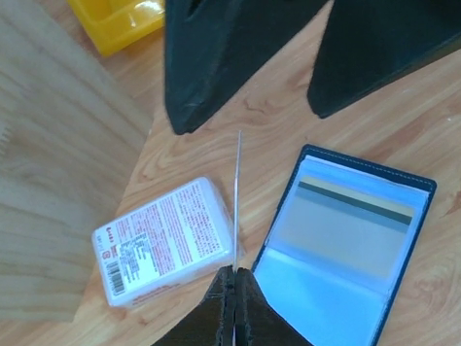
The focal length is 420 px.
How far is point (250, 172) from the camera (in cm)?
34.9
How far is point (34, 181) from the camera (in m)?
0.289
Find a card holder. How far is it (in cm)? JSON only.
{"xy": [336, 252], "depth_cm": 30.2}
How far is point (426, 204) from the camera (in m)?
0.292
